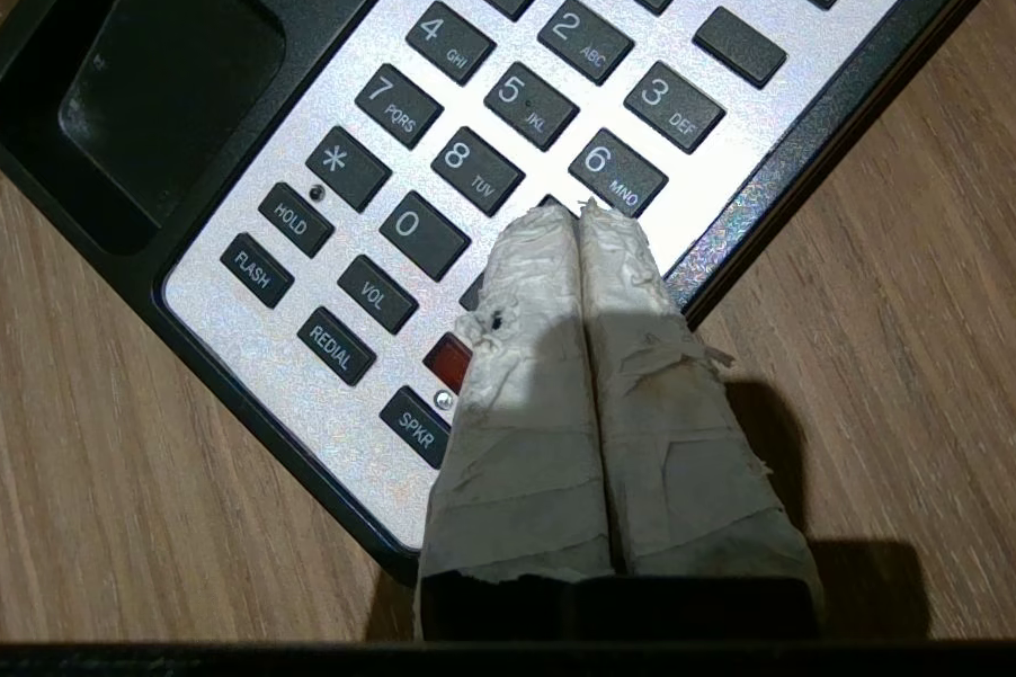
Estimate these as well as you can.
[INFO] the keys length: 0.015 meters.
[INFO] the keys width estimate: 0.010 meters.
[INFO] the red key observed depth: 0.133 meters.
